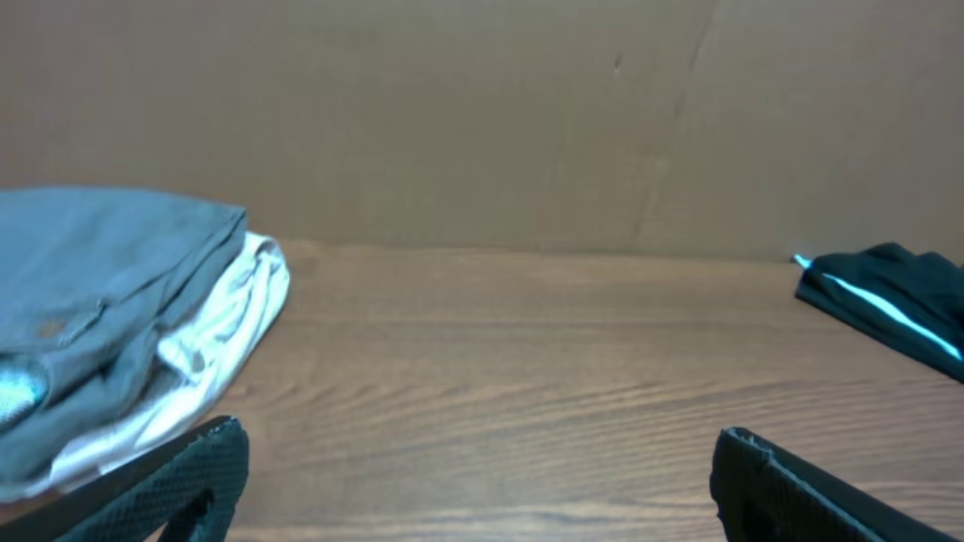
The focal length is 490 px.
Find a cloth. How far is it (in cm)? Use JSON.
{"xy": [205, 348], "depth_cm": 38.7}
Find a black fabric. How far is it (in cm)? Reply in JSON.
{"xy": [919, 280], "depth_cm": 67.8}
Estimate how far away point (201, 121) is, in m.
0.516
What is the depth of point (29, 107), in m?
0.484
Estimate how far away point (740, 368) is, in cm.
51.6
